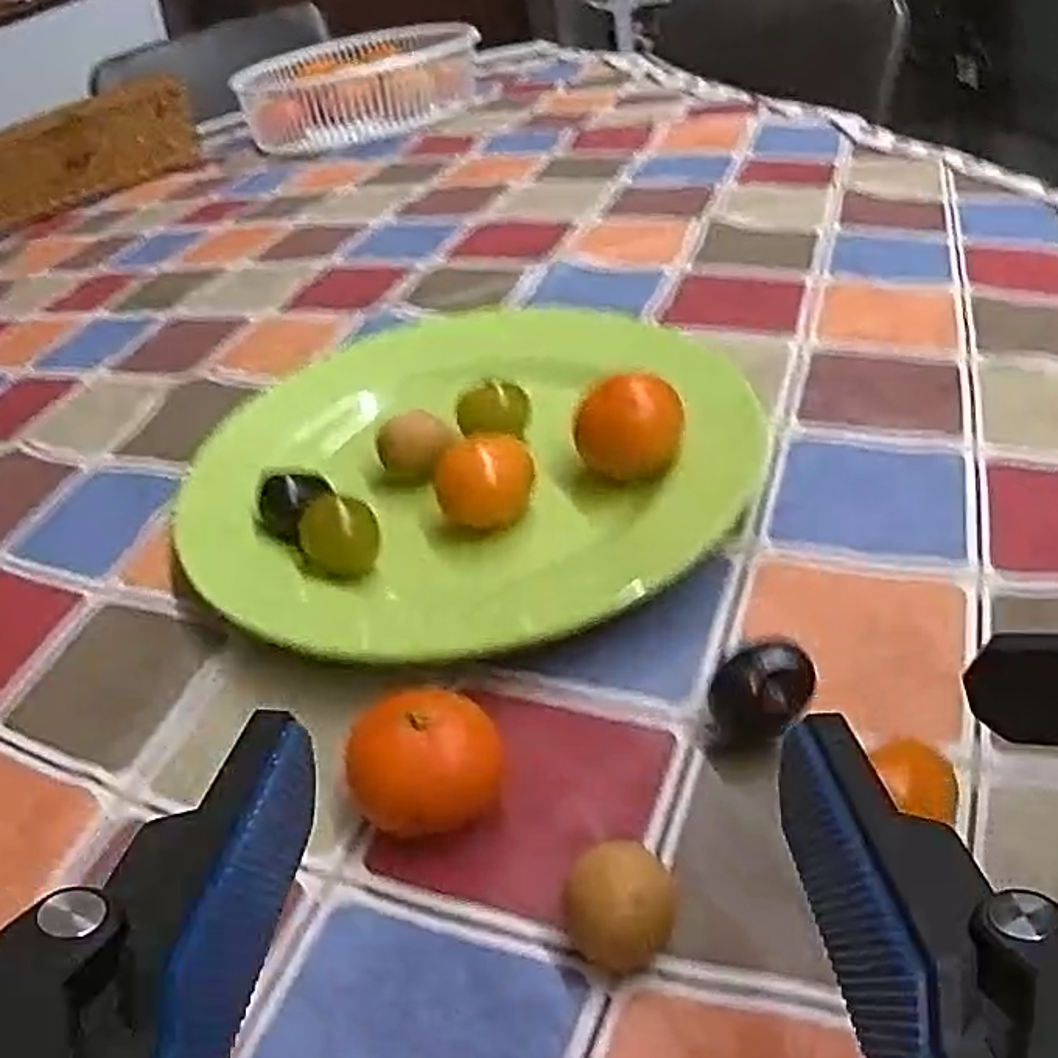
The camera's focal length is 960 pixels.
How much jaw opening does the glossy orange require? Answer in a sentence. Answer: The real width of the glossy orange is roughly 4.0 cm.
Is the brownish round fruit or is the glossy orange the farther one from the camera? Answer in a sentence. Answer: Of the brownish round fruit and the glossy orange, the one farther from the camera is the glossy orange.
